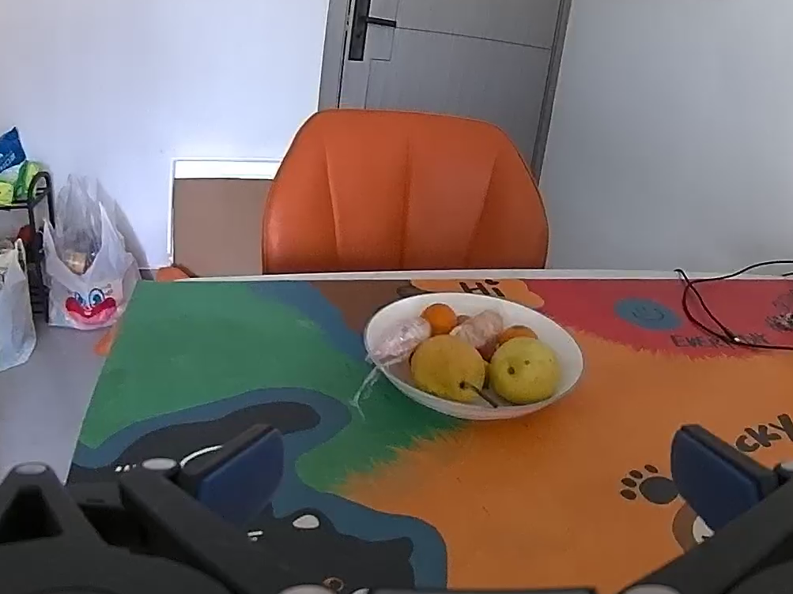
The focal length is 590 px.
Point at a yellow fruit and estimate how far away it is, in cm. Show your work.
Pixel: (524, 368)
Edge pixels: (489, 370), (560, 370)
Apparent size = 560 - 489 = 71 px
Actual size ≈ 6.0 cm
Distance from the camera = focal length × actual size / apparent size = 590 × 6.0 / 71 = 49.9 cm
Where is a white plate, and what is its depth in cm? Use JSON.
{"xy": [467, 411], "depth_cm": 45.8}
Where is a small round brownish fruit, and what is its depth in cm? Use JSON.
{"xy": [445, 314], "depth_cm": 57.4}
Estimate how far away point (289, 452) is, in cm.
42.4
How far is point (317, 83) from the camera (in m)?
1.883
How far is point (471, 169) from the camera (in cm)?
99.5
